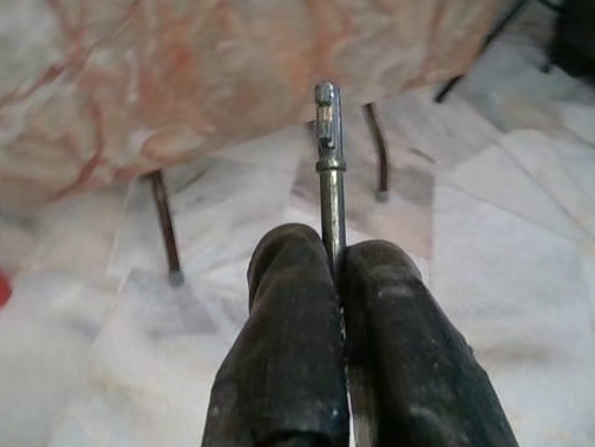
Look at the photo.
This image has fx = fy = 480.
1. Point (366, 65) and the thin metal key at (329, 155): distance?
Approx. 29.0 in
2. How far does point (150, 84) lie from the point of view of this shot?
Approx. 23.9 in
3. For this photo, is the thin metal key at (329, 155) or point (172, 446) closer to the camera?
The thin metal key at (329, 155)
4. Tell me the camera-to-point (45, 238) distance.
Approx. 35.4 in
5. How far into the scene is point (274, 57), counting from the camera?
Approx. 26.7 in
